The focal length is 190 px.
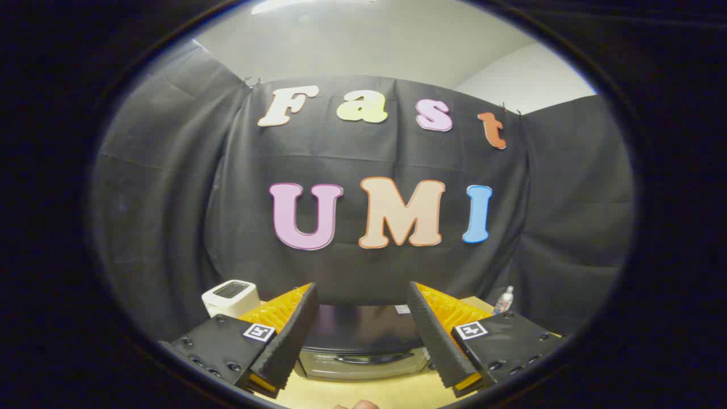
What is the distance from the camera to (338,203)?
71.6 cm

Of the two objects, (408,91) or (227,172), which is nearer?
(227,172)

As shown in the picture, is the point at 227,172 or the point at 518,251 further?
the point at 518,251

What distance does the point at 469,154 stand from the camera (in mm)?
766

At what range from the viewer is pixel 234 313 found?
0.340 metres

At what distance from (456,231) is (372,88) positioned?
902 millimetres

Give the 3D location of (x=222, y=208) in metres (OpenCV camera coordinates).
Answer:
(-0.657, -0.018, 0.667)

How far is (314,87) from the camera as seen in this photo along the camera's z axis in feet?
2.389

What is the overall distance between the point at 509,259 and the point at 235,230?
4.757ft

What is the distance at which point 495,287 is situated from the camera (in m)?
0.814

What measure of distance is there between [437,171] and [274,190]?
0.699 meters

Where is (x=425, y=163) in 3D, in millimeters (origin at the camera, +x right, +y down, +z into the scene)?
(252, -241, 746)

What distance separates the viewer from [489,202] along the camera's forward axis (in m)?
0.773

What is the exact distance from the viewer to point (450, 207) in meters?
0.751

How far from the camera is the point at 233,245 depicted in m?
0.676

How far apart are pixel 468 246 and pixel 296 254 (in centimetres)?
76.1
